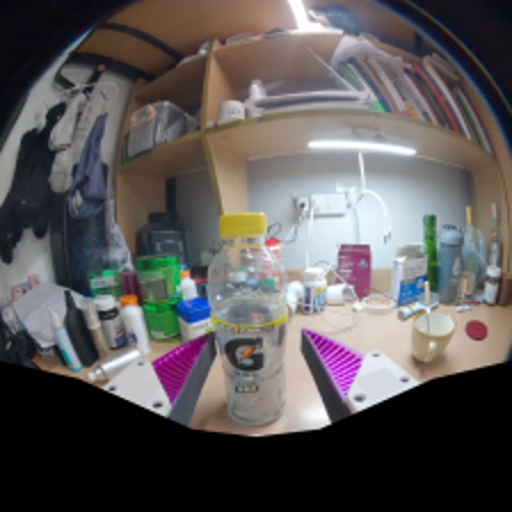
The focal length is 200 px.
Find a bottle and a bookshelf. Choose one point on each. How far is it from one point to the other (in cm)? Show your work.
Bottle: pixel (250, 321), depth ≈ 13.7 cm
Bookshelf: pixel (149, 177), depth ≈ 67.8 cm
Gap across the image ≈ 56.1 cm
Depth gap = 67.8 - 13.7 = 54.1 cm
Straight-line distance = √(gap across the image² + depth gap²) = √(56.1² + 54.1²) = 77.9 cm
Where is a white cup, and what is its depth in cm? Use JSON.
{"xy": [229, 110], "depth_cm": 36.4}
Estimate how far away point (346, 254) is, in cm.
53.5
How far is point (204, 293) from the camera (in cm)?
48.8
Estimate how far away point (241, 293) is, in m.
0.138
